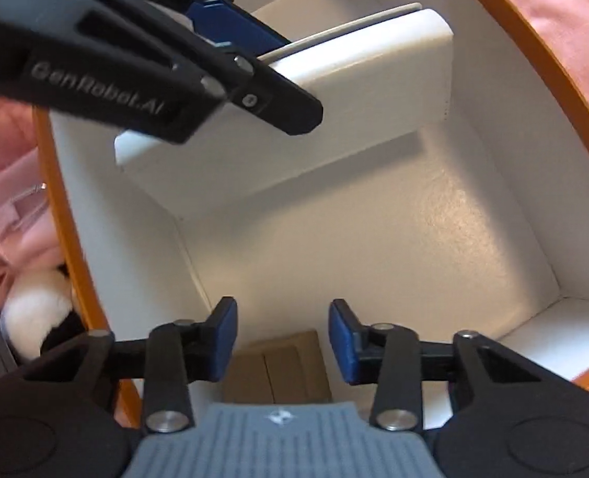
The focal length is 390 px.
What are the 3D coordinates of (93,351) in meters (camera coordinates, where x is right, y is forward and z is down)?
(-0.044, 0.077, 0.026)

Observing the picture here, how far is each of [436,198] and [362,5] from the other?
0.515ft

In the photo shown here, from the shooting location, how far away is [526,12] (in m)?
0.21

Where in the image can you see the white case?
[342,89]

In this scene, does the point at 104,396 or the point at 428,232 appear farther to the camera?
the point at 428,232

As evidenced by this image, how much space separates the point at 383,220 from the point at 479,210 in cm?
6.1

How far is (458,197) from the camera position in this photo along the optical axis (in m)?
0.23

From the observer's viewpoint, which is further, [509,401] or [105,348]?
[105,348]

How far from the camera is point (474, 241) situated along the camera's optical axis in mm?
221

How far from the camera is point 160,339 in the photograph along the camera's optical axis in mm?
88

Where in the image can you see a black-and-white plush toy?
[39,311]

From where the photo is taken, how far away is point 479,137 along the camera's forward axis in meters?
0.23

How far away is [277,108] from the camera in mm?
132

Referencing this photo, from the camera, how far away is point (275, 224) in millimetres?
248

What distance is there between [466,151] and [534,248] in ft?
0.25

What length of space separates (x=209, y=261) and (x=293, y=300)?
6.1cm

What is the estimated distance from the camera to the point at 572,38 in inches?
7.70

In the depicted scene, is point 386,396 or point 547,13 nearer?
point 386,396

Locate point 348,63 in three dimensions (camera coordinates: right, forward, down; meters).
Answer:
(0.022, 0.141, -0.068)
